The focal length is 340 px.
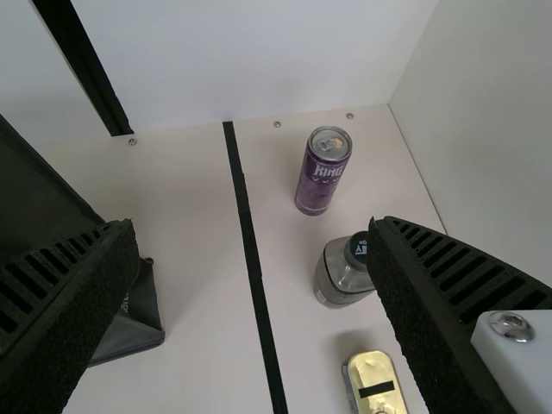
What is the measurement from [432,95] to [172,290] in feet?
1.60

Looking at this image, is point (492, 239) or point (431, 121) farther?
point (431, 121)

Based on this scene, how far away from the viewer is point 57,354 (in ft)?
0.22

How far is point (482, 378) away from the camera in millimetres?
57

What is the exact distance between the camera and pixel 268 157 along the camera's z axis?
58.4 centimetres

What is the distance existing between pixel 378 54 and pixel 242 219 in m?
0.34

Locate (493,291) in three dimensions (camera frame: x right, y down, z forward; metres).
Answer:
(0.047, 0.019, 0.073)

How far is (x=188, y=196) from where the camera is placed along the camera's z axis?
0.54 m

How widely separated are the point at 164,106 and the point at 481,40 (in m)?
0.46

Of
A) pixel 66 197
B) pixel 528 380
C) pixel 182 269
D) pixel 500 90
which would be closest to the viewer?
pixel 528 380

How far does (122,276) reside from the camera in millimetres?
99

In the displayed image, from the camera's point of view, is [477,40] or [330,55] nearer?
[477,40]

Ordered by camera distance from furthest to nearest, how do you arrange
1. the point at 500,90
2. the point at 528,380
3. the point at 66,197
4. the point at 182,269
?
the point at 182,269 > the point at 500,90 > the point at 66,197 > the point at 528,380

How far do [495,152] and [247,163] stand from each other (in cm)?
36.0

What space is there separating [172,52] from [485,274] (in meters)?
0.49

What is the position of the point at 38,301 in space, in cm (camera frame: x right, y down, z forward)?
(-4.9, 1.9, 6.9)

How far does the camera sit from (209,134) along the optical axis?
600mm

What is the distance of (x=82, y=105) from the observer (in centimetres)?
52.0

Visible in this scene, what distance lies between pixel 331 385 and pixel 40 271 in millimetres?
431

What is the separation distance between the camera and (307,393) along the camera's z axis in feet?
1.40

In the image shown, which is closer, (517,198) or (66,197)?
(66,197)

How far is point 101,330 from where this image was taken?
8.5 cm

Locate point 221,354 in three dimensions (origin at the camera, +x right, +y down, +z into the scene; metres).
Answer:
(-0.072, 0.192, 0.440)
